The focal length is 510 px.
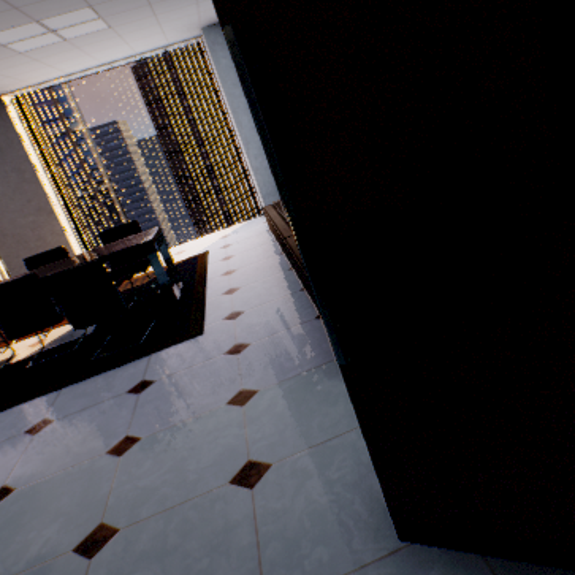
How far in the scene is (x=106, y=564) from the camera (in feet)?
7.81

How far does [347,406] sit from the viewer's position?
9.14 ft

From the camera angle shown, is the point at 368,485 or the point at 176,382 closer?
the point at 368,485

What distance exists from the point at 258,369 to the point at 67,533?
1.38 meters

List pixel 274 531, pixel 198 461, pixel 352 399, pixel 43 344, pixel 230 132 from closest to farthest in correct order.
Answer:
pixel 352 399
pixel 274 531
pixel 198 461
pixel 43 344
pixel 230 132

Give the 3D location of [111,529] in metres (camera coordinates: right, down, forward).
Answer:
(-0.81, 1.12, 2.58)

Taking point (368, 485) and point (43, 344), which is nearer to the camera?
point (368, 485)

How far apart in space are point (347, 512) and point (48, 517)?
1.67 m

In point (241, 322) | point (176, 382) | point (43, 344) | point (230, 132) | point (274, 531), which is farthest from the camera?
point (230, 132)

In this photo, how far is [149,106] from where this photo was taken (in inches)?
2362

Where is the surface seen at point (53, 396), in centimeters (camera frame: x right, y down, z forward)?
(-187, 86, 440)

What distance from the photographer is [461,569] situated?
172 centimetres

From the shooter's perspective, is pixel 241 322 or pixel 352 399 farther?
pixel 241 322

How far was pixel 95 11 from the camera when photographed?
4909 millimetres

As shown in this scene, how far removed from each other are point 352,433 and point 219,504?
69 cm

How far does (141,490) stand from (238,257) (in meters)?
4.15

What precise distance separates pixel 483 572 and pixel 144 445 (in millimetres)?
2094

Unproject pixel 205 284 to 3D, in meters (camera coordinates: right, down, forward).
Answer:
(-0.92, -0.07, 5.96)

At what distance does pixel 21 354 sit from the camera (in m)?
5.89

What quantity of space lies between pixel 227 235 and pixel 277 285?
3.46 meters

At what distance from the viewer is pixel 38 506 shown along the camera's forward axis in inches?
118

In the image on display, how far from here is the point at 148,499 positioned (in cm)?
269

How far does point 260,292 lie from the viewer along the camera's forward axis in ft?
16.6
